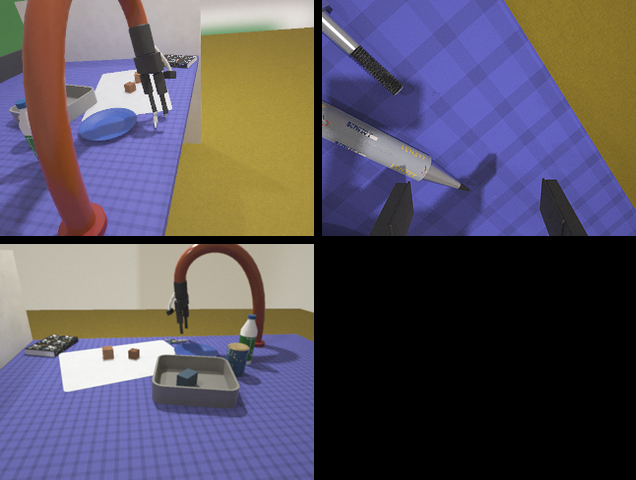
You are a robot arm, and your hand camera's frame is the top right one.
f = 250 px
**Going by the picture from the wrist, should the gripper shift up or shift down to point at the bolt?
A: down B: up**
B

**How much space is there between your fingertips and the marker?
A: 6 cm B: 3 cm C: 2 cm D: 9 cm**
A

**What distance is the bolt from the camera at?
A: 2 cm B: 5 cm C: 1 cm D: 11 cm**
D

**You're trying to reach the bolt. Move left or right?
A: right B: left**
B

